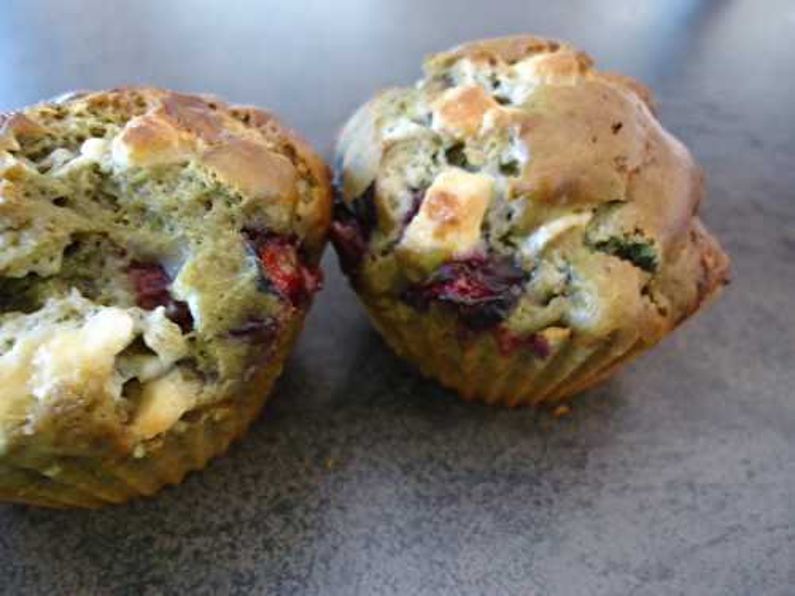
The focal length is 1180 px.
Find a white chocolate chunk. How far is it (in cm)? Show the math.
Position in the image: (450, 215)
Opposite edges: (420, 251), (480, 175)
Size in pixels = √((480 − 420)² + (251 − 175)²) = 97 px
Real size ≈ 1.8 cm
Distance from the camera = focal length × real size ÷ size in pixels = 1180 × 1.8 ÷ 97 = 21.9 cm
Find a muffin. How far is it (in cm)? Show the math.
Position in the image: (519, 220)
Opposite edges: (341, 140), (703, 302)
Size in pixels = √((703 − 341)² + (302 − 140)²) = 397 px
Real size ≈ 7.6 cm
Distance from the camera = focal length × real size ÷ size in pixels = 1180 × 7.6 ÷ 397 = 22.6 cm
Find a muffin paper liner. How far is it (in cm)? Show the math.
Position in the image: (495, 366)
Opposite edges: (374, 325), (641, 350)
Size in pixels = √((641 − 374)² + (350 − 325)²) = 268 px
Real size ≈ 5.3 cm
Distance from the camera = focal length × real size ÷ size in pixels = 1180 × 5.3 ÷ 268 = 23.3 cm
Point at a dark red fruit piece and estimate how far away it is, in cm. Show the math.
Position in the image: (473, 290)
Opposite edges: (404, 294), (520, 286)
Size in pixels = √((520 − 404)² + (294 − 286)²) = 116 px
Real size ≈ 2.2 cm
Distance from the camera = focal length × real size ÷ size in pixels = 1180 × 2.2 ÷ 116 = 22.4 cm
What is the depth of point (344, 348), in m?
0.264
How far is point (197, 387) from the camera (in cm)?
20.3
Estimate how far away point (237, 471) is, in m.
0.239
